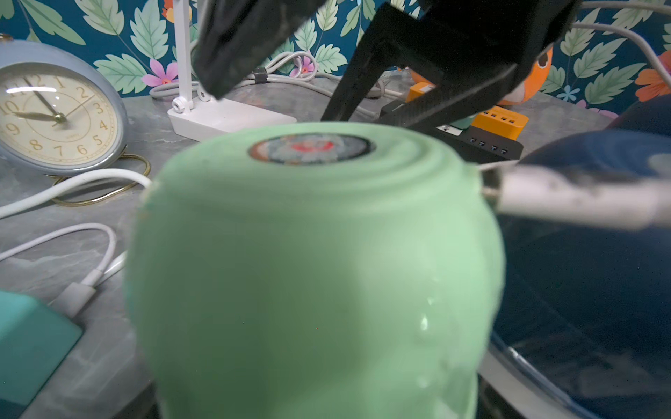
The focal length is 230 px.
The spot at [117, 17] sits deeper in the scene than the spot at [100, 225], by 5.0 in.
From where the picture was taken, the spot at [49, 281] is about 5.9 in away.
The distance between the lens and the spot at [55, 27] is 11.4 in.
Looking through the camera, the spot at [57, 151] is about 6.9 in away.
From the camera, the spot at [143, 152] is more distant than the spot at [71, 105] by 3.2 in.
The 3D distance between the spot at [100, 225] and the spot at [55, 27] comes to 11.7 in.
